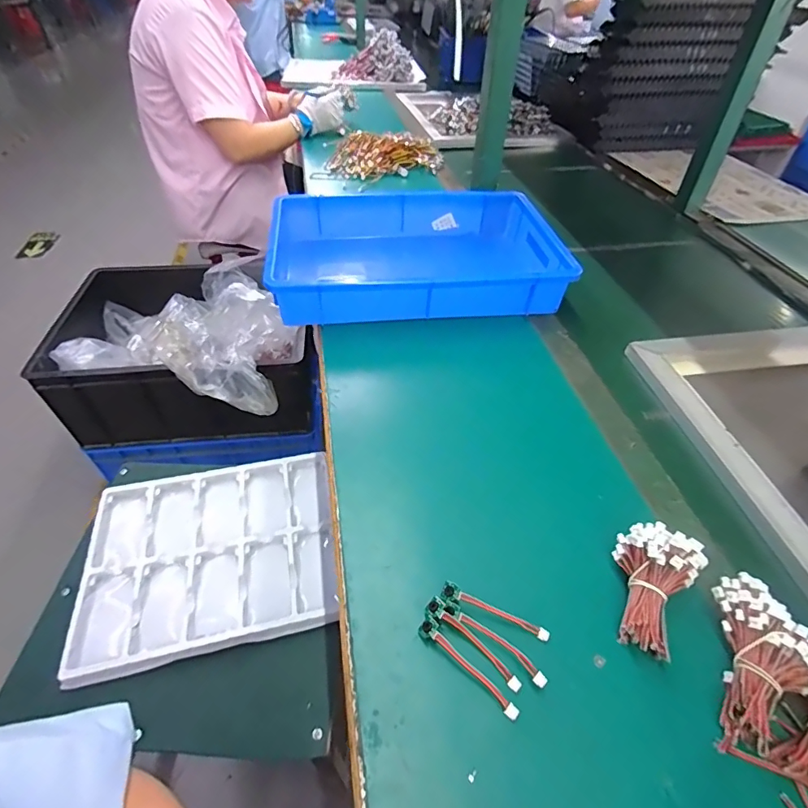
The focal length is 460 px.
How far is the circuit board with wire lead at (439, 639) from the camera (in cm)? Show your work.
Endpoints: (422, 622), (516, 720)
True size ≈ 10.2 cm
Size in pixels = √((516 − 422)² + (720 − 622)²) = 136 px
Depth = focal length × true size / size in pixels = 460 × 10.2 / 136 = 34.5 cm
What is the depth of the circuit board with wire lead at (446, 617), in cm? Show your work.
Endpoints: (429, 602), (518, 691)
True size ≈ 9.7 cm
Size in pixels = √((518 − 429)² + (691 − 602)²) = 126 px
Depth = focal length × true size / size in pixels = 460 × 9.7 / 126 = 35.4 cm
